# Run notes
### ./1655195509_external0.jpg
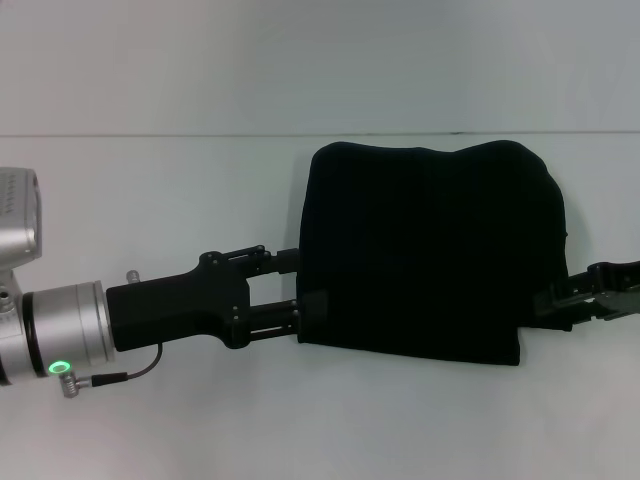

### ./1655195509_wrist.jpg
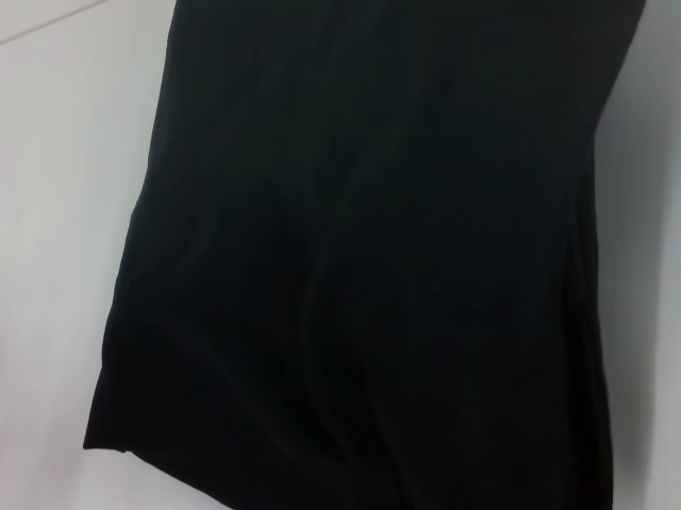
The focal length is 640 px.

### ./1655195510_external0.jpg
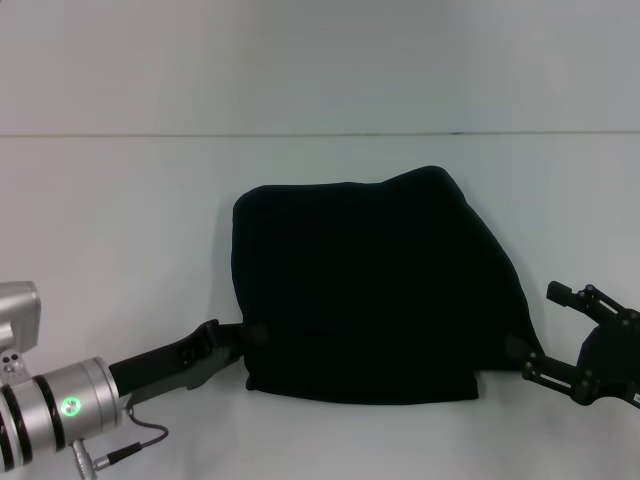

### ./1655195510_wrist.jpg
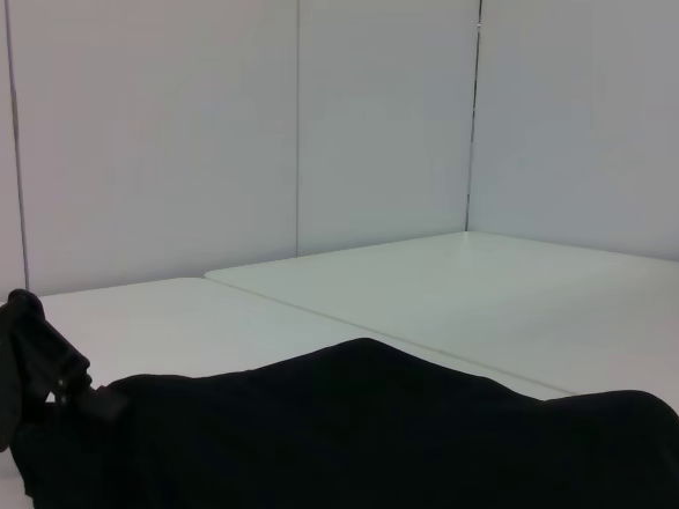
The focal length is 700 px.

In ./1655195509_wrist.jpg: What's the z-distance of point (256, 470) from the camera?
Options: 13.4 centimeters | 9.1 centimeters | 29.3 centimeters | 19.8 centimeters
29.3 centimeters

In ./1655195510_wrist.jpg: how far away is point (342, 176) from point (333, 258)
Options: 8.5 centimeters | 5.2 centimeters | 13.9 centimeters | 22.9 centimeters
13.9 centimeters

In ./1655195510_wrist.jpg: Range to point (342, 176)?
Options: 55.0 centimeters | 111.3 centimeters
111.3 centimeters

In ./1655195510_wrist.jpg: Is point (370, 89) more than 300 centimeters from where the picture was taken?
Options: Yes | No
No

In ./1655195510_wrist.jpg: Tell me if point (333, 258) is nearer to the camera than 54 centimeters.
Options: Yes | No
No

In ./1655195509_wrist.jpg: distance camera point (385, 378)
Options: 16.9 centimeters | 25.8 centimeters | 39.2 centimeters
25.8 centimeters

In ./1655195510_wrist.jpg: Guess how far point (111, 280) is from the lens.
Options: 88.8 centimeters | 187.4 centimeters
88.8 centimeters

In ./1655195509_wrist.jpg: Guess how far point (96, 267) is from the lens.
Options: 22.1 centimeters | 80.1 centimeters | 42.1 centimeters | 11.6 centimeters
42.1 centimeters

